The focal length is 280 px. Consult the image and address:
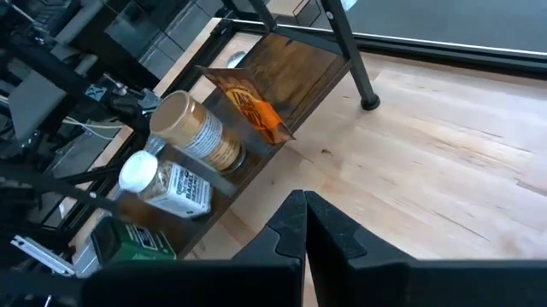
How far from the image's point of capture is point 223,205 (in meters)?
0.356

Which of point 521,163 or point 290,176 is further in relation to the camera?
point 290,176

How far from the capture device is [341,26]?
1.130 feet

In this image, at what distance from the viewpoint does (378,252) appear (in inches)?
2.35

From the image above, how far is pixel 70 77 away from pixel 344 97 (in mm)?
581

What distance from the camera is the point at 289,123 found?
0.364 meters

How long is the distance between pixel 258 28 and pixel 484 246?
65.1 cm

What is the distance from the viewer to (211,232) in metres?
0.493

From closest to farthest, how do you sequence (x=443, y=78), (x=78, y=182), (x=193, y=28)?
(x=443, y=78), (x=78, y=182), (x=193, y=28)

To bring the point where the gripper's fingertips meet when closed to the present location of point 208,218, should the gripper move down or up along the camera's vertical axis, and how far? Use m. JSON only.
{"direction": "down", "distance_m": 0.063}

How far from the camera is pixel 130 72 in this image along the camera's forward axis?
1.018 metres

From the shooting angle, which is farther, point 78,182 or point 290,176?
point 78,182

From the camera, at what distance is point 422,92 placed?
41.9 centimetres

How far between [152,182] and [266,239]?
268mm

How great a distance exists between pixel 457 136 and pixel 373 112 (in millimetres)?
124

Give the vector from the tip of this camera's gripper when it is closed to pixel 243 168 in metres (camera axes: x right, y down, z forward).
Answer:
(-0.056, -0.001, 0.254)

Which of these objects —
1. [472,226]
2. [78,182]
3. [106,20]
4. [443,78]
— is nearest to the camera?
[472,226]

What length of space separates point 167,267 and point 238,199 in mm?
470

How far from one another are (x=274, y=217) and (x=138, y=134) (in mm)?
761

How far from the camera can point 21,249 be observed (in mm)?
634

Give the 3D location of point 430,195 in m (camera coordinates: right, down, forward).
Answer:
(0.192, 0.052, 0.348)

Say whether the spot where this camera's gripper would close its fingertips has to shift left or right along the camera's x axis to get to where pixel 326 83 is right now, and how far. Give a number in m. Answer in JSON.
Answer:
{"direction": "right", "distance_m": 0.053}

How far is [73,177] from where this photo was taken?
664 mm

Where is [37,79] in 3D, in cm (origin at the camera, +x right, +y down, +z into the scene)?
(-95.8, -29.9, 109.0)

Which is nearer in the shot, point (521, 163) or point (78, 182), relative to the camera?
point (521, 163)

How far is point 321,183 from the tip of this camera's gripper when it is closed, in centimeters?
32.7

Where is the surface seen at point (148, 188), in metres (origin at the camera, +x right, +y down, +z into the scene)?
(-0.140, 0.036, 0.297)
